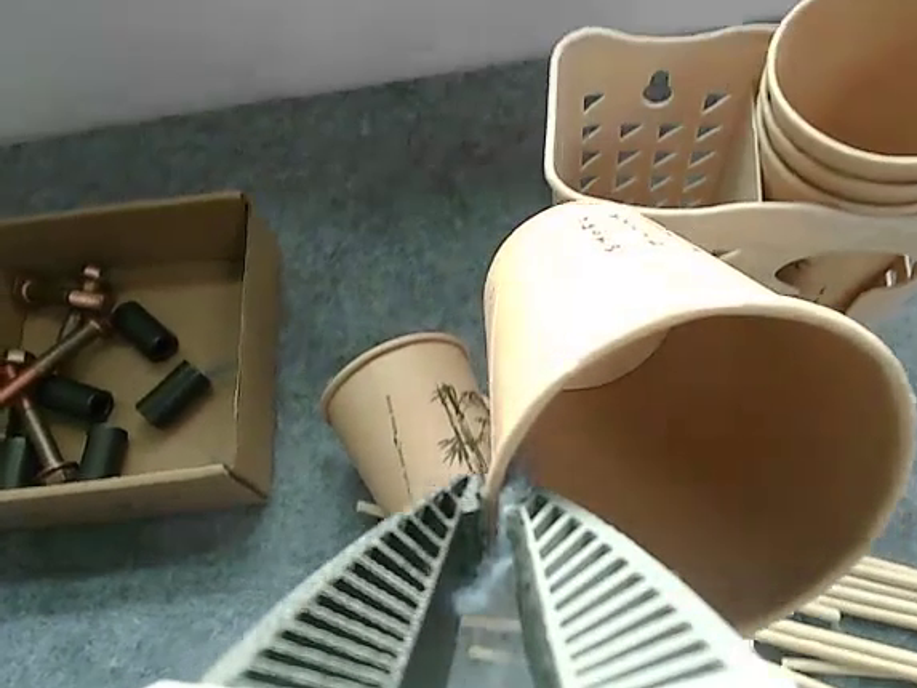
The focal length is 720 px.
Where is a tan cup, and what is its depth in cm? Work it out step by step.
Pixel: (407, 407)
Edge pixels: (346, 448), (477, 387)
Apparent span = √((477 - 346)² + (448 - 387)²) = 145 px
Physical span ≈ 6.3 cm
Distance from the camera = focal length · physical span / apparent span = 720 · 6.3 / 145 = 31.3 cm
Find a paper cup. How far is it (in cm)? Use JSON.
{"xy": [893, 92], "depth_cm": 25.9}
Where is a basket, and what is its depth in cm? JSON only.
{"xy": [674, 156], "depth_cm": 30.8}
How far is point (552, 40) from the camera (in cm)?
46.1
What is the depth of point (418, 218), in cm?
42.6
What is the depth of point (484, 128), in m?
0.448
